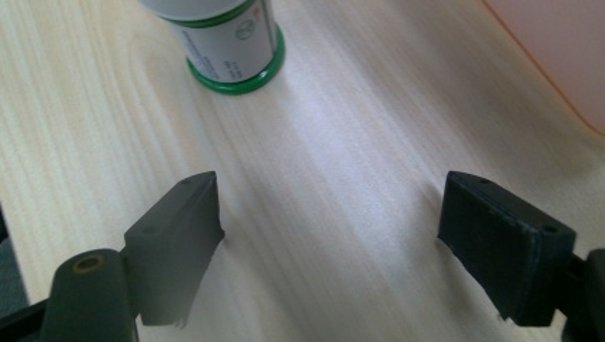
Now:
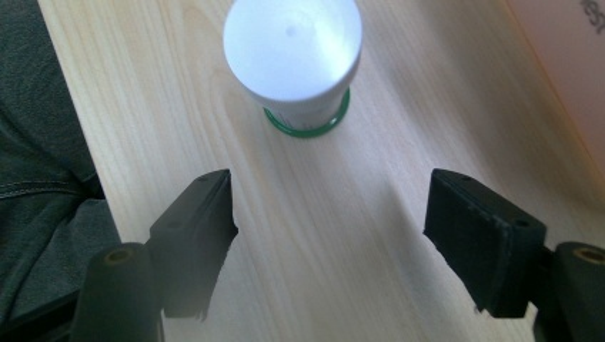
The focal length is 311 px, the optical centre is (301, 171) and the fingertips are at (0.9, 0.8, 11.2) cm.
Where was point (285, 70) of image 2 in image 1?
out of view
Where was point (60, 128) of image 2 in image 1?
out of view
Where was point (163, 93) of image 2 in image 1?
[74, 63]
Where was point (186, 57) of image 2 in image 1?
[102, 25]
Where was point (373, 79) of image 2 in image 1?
[307, 26]
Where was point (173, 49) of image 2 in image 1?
[88, 17]
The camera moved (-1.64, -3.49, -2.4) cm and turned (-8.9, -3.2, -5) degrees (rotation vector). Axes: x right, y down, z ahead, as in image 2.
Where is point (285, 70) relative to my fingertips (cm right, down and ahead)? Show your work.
Same point in image 1: out of view, so can't triangulate
Depth by eye ≈ 8.6 cm
Right of the camera = (x − centre x) × depth / focal length = (285 − 301) × 8.6 / 311 = -0.4 cm
Down from the camera = (y − centre y) × depth / focal length = (70 − 171) × 8.6 / 311 = -2.8 cm
Offset = (right, down, depth) − fingertips = (-0.4, -2.8, 8.6) − (0.9, 0.8, 11.2) = (-1.3, -3.6, -2.6) cm
Would the fingertips close on that exact spot? no
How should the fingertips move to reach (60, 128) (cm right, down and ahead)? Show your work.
Same point in image 1: out of view, so can't triangulate
Depth by eye ≈ 25.6 cm
Right of the camera ≈ -20.1 cm
Down from the camera ≈ -3.6 cm
Offset = (right, down, depth) − fingertips = (-20.1, -3.6, 25.6) − (0.9, 0.8, 11.2) = (-21.0, -4.4, 14.4) cm
Would the fingertips close on that exact spot? no
